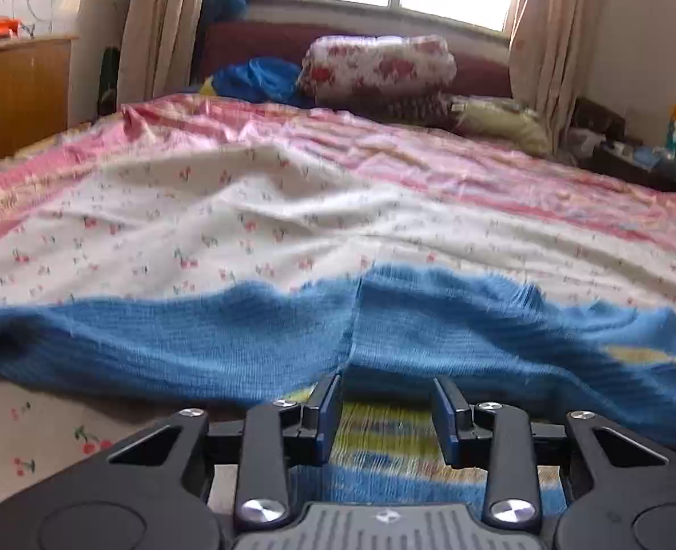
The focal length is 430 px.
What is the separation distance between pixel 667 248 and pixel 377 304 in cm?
61.8

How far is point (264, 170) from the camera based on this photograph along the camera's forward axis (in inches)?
17.68

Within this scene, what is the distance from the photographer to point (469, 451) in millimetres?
97

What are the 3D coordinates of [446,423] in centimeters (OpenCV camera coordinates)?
(2.8, 4.0, 10.6)

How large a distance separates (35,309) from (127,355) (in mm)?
57

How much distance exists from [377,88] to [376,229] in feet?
4.218

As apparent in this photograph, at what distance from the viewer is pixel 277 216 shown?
1.193 ft

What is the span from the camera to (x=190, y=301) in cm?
23.2

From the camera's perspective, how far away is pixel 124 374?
0.162 metres

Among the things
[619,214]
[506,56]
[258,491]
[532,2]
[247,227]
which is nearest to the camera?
[258,491]

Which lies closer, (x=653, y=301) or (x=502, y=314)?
(x=502, y=314)

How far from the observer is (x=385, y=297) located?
9.17 inches

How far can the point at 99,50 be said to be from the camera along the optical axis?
176.1 cm

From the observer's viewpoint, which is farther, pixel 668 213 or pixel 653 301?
pixel 668 213

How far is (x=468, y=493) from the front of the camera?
13.9 centimetres

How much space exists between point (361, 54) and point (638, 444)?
5.483ft

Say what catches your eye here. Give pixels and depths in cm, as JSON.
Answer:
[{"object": "bed", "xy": [325, 208], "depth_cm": 40.9}, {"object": "blue knit sweater", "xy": [280, 339], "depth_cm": 21.4}]

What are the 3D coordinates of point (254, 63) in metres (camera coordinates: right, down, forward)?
(-0.397, -0.949, 1.739)
